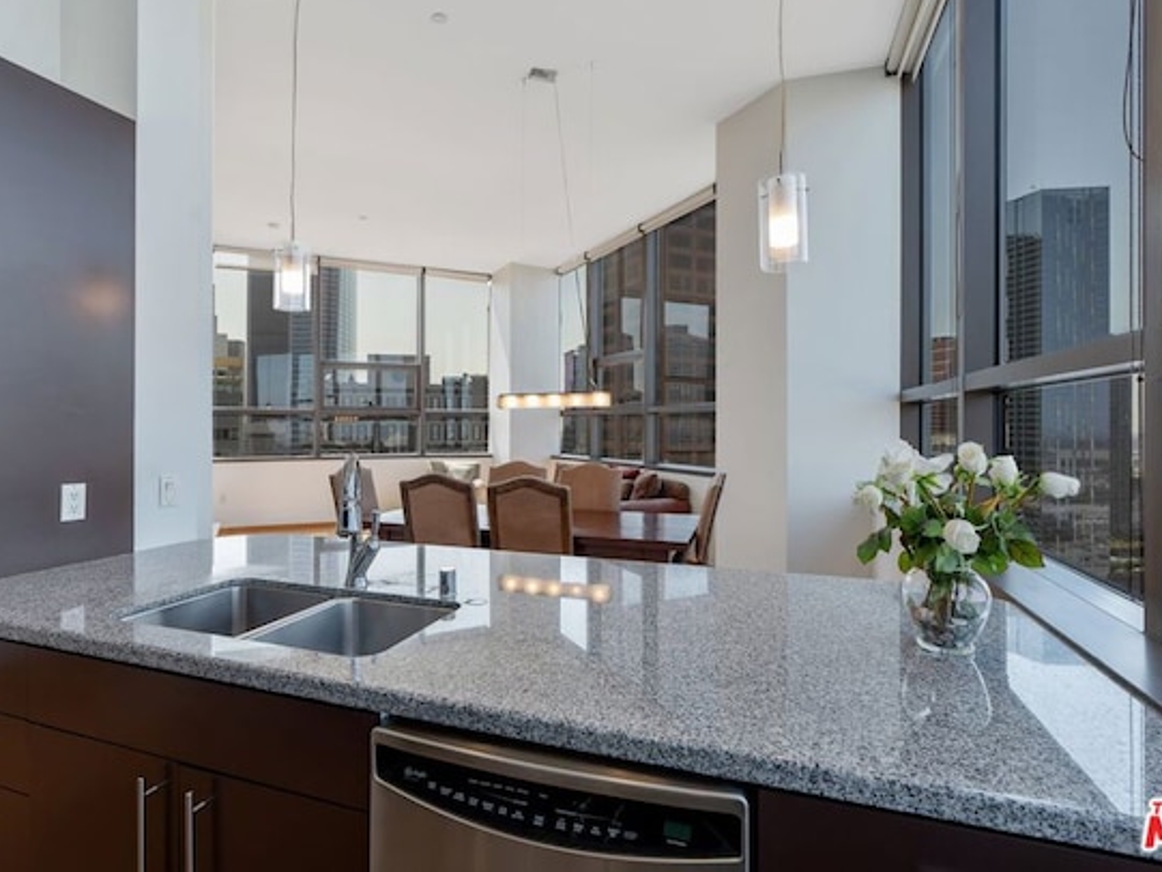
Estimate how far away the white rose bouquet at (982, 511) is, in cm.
122.3
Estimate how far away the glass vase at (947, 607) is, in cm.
124.3
